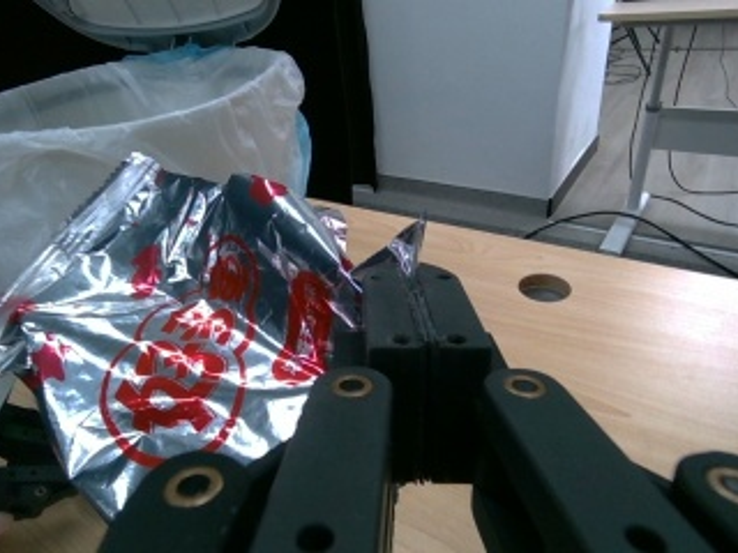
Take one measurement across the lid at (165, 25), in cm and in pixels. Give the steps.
Physical size: about 15.4 cm
Endpoints: (65, 25), (266, 25)
Size in pixels = 266 - 65 = 201 px
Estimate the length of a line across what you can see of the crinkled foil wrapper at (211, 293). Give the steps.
Physical size: about 9.2 cm
Endpoints: (62, 456), (299, 198)
Size in pixels = sqrt((299 - 62)^2 + (456 - 198)^2) = 350 px
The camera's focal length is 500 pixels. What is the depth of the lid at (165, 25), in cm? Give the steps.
Distance from the camera = focal length * physical size / size in pixels = 500 * 15.4 / 201 = 38.3 cm
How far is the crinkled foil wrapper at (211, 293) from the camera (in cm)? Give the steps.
Distance from the camera = focal length * physical size / size in pixels = 500 * 9.2 / 350 = 13.1 cm
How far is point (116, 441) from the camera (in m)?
0.111
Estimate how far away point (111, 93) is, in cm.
38.8
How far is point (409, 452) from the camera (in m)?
0.083
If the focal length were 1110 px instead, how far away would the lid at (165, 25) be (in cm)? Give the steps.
Distance from the camera = focal length * physical size / size in pixels = 1110 * 15.4 / 201 = 85.0 cm
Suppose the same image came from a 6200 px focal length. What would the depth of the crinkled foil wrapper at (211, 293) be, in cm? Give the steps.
Distance from the camera = focal length * physical size / size in pixels = 6200 * 9.2 / 350 = 163.0 cm
